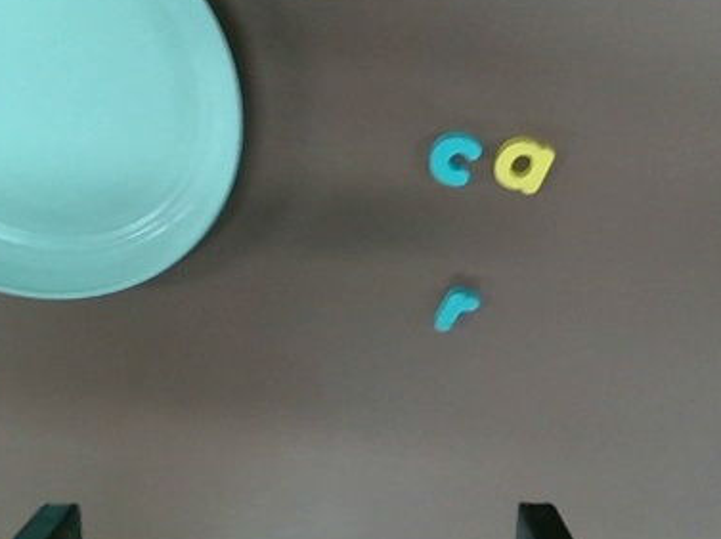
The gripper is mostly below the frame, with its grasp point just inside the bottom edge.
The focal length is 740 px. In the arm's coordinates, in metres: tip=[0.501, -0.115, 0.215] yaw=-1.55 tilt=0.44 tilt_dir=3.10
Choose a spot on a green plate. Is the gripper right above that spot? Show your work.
Green plate: at (8, 69)
Spot straight below the gripper: (337, 139)
Offset right in the picture ≈ -0.148 m
Offset up in the picture ≈ 0.037 m
Picture right, in the arm's axes = (cos(yaw), sin(yaw)) = (cos(-1.55), sin(-1.55)) = (0.021, -1.000)
Picture up, in the arm's axes = (-sin(yaw), cos(yaw)) = (1.000, 0.021)
Move = offset right * picture right + offset up * picture up = -0.148 * (0.021, -1.000) + 0.037 * (1.000, 0.021) = (0.034, 0.149) m
New position = tip + move = (0.501, -0.115) + (0.034, 0.149) = (0.535, 0.034) m
Length of the move = sqrt(0.034^2 + 0.149^2) = 0.153 m
Lined up (within 0.02 m)? 0.153 >= 0.02, so no
